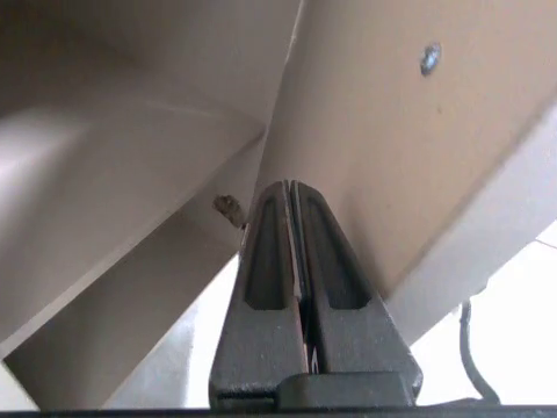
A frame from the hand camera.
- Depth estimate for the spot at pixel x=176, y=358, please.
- approx. 26.8 inches
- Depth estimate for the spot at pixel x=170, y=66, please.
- approx. 19.7 inches
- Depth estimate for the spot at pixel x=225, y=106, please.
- approx. 19.6 inches
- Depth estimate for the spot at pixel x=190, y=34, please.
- approx. 18.1 inches
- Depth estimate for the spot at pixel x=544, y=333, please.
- approx. 38.0 inches
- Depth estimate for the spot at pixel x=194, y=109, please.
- approx. 18.9 inches
